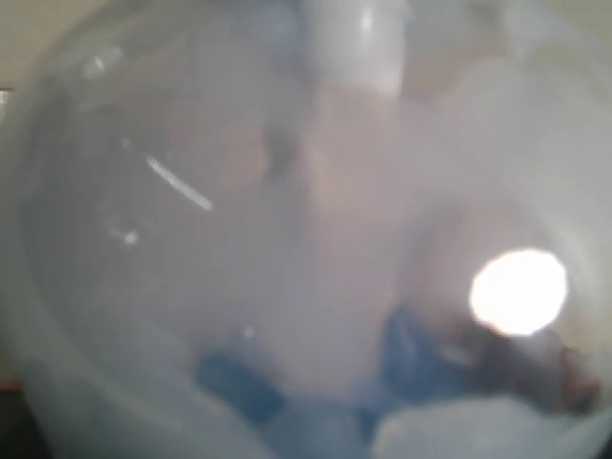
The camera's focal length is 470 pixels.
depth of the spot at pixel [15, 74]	0.35 metres.
